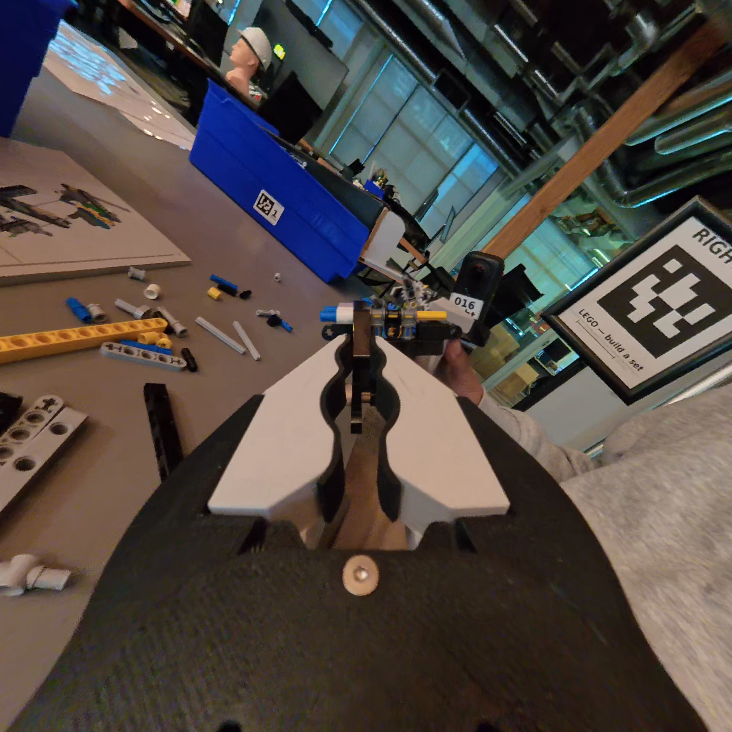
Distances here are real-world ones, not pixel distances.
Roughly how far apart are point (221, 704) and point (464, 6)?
5386 millimetres

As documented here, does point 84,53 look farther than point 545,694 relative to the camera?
Yes

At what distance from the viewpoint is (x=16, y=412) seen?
0.385 ft

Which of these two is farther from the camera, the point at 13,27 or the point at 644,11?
the point at 644,11

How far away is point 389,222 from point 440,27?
5481mm

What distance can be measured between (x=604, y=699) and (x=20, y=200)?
1.028 ft

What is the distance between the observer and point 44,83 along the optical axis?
1.034 feet

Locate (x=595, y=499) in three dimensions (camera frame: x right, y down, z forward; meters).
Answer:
(0.184, 0.107, 0.246)

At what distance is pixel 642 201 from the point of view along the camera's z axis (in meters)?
3.028

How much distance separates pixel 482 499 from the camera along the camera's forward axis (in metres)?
0.066

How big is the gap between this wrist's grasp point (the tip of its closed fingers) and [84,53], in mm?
690

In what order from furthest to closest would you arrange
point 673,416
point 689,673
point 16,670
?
point 673,416
point 689,673
point 16,670

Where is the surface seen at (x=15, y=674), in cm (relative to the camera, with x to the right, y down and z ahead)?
(-9.2, 8.1, 8.0)

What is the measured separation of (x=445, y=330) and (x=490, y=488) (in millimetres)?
100

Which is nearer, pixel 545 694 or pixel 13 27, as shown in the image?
pixel 545 694

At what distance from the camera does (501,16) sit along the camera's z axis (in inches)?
130.78

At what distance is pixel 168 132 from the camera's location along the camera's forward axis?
0.472m

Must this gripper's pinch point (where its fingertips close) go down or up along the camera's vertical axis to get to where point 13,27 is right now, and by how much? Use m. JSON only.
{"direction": "up", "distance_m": 0.181}

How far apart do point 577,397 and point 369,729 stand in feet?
10.679

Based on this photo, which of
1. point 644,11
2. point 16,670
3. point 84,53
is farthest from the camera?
point 644,11

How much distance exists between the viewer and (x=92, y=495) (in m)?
0.116

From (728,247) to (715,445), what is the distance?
0.549m

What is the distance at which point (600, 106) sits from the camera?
304.7cm

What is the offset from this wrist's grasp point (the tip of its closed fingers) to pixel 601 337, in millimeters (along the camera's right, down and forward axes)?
(483, -43, 476)

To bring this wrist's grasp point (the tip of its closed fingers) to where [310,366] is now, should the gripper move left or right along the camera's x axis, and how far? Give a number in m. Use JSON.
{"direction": "left", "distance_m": 0.019}

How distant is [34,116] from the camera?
26.4cm

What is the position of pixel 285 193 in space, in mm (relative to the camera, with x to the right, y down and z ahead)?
(-114, -244, 433)
